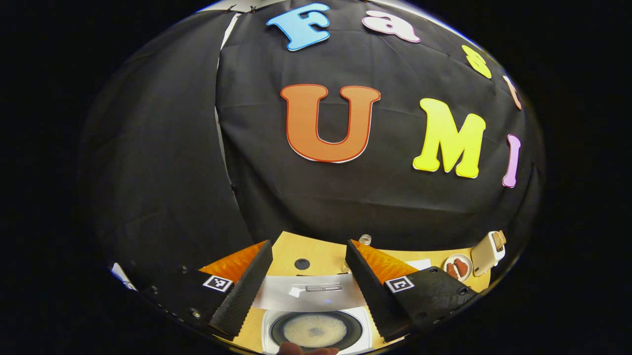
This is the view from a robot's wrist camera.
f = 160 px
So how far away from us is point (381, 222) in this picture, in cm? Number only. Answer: 52.6
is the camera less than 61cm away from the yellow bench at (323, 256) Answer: Yes
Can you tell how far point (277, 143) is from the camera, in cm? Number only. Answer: 50.5
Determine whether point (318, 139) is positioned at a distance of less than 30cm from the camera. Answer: No
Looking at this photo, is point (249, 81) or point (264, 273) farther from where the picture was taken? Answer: point (249, 81)
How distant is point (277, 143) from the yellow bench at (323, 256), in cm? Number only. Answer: 46.1
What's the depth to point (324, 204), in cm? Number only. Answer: 53.6
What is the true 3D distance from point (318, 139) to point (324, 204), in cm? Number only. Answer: 24.9
